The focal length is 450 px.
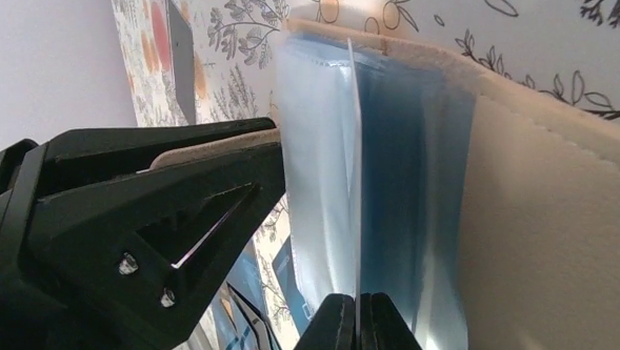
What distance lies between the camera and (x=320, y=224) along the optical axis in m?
0.143

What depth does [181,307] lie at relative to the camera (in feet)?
0.535

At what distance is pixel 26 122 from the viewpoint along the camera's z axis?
0.624 m

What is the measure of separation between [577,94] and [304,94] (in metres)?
0.078

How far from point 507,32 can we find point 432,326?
74mm

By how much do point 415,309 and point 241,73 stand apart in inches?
5.57

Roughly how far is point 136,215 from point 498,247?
0.343 feet

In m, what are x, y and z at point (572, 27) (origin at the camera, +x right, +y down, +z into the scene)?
(0.042, -0.024, 0.067)

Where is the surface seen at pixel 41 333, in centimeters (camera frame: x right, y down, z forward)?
(-7.4, 4.4, 13.5)

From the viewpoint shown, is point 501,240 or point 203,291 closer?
point 501,240

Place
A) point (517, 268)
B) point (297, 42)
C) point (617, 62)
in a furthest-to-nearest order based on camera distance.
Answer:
point (297, 42), point (517, 268), point (617, 62)

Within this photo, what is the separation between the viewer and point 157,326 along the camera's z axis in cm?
15.8

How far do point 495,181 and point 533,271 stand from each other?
1.8 cm

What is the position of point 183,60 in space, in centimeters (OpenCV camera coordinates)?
(-8.5, -7.9, 31.5)

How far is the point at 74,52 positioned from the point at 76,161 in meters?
0.535

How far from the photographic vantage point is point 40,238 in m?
0.132

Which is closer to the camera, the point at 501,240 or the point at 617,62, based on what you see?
the point at 617,62

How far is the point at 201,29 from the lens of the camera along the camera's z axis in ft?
0.847

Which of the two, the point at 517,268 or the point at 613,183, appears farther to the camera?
the point at 517,268

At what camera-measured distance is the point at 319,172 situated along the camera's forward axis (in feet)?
0.443

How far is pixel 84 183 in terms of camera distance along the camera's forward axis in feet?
0.566

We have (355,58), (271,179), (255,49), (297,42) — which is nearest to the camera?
(355,58)

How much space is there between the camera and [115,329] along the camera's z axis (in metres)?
0.153
